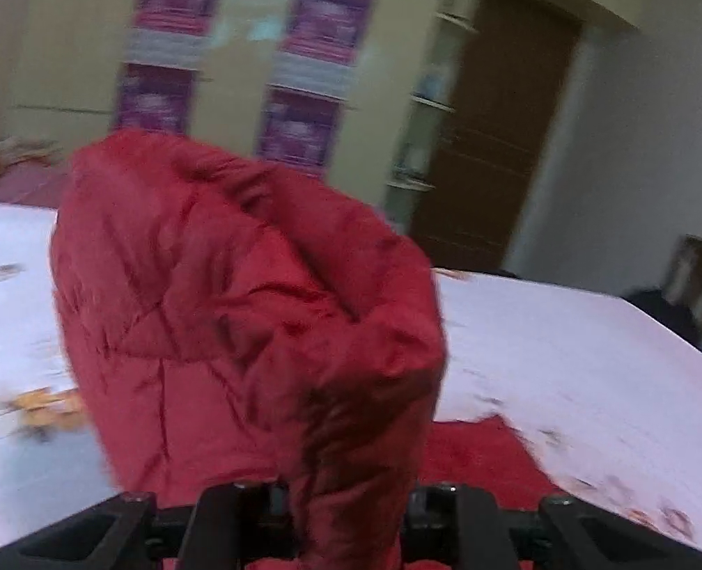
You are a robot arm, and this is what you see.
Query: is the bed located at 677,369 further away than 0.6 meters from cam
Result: Yes
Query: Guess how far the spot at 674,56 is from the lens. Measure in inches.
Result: Close to 90 inches.
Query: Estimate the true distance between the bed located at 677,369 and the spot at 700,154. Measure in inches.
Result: About 78 inches.
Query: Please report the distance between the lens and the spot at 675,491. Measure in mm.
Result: It's about 452 millimeters away.
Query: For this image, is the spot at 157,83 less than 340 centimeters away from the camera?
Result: Yes
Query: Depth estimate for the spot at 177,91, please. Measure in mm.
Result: 2293 millimeters.
